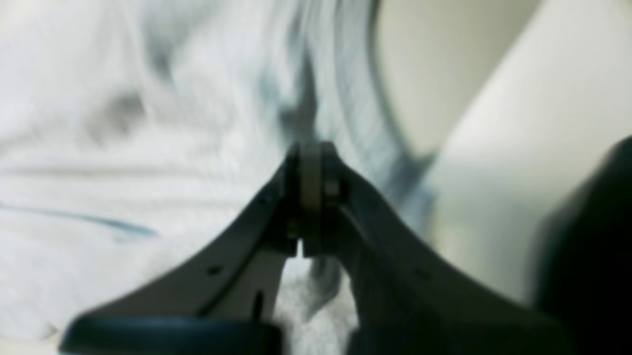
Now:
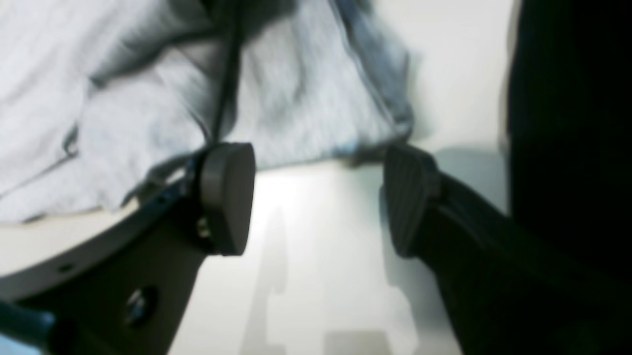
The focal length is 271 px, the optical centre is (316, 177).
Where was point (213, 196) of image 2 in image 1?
moved
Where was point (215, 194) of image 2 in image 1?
moved
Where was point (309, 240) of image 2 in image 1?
out of view
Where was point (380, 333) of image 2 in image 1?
out of view
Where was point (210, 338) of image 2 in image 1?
out of view
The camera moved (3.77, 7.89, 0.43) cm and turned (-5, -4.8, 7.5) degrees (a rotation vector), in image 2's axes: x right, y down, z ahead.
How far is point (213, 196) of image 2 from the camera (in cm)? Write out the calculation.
Same point in image 1: it moved, so can't triangulate
Depth ≈ 8.0 cm
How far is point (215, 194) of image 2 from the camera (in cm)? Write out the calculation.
Same point in image 1: it moved, so can't triangulate
Depth ≈ 8.0 cm
